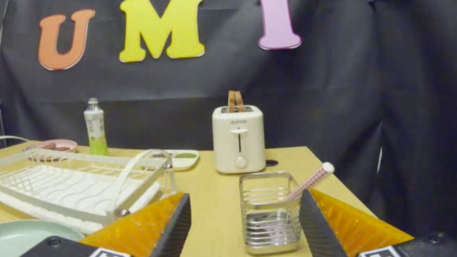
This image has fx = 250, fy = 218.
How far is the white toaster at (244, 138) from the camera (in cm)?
55.0
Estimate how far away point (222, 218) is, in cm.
34.7
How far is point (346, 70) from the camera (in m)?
0.887
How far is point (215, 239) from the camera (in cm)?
28.6
